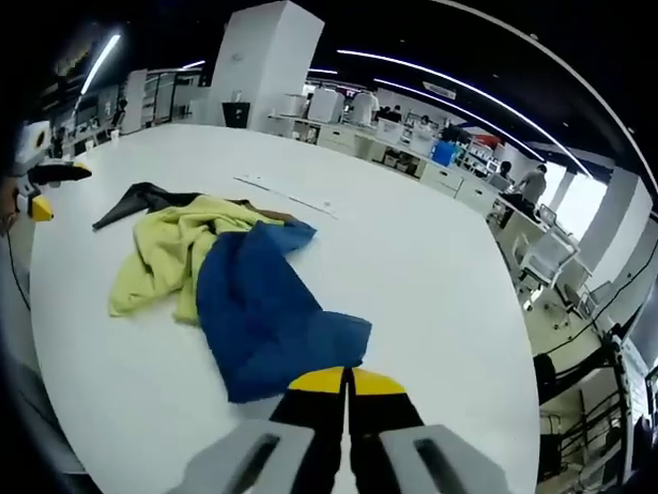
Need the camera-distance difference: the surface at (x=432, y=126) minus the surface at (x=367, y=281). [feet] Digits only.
15.9
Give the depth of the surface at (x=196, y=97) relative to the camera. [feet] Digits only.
8.3
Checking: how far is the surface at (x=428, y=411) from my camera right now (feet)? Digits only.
0.5
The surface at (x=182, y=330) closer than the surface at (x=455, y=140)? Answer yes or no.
Yes.
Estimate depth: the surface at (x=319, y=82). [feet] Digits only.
17.3
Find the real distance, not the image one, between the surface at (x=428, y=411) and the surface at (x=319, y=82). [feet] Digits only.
23.4
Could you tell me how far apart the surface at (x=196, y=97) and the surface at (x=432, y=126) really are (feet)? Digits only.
18.6
